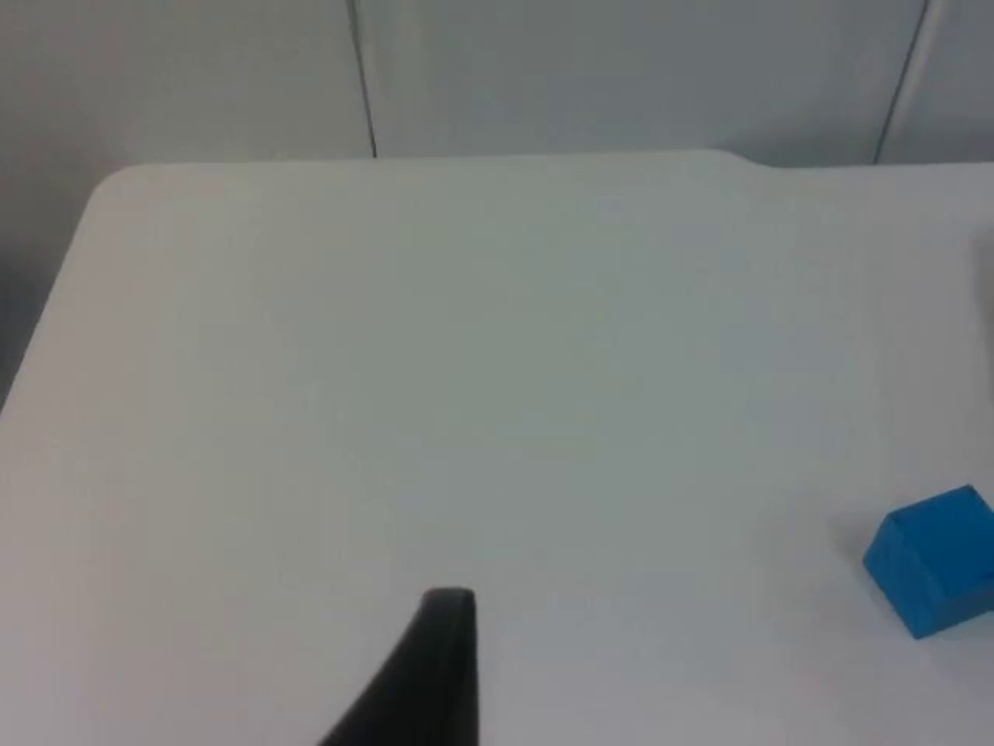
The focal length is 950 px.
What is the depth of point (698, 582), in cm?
50.7
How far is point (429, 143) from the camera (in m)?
0.735
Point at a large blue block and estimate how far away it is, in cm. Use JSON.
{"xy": [935, 561], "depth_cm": 45.7}
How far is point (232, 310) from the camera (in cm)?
64.2
